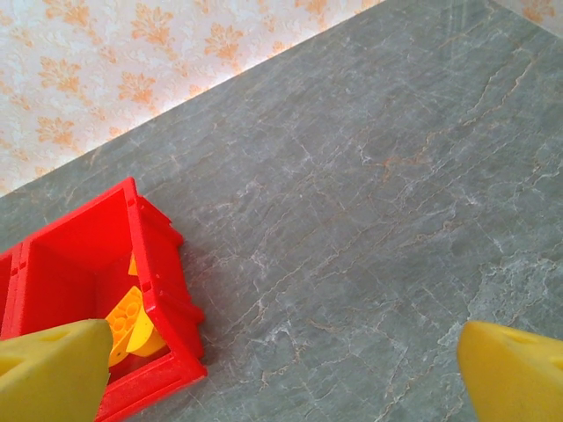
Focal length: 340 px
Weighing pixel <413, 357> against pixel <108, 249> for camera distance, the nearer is pixel <413, 357>.
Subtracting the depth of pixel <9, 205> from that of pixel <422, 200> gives -22 cm.
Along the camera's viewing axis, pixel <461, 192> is 28 cm out.
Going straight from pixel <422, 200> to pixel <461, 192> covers 3 cm.
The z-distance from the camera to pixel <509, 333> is 8 cm.
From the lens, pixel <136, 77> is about 49 cm away.
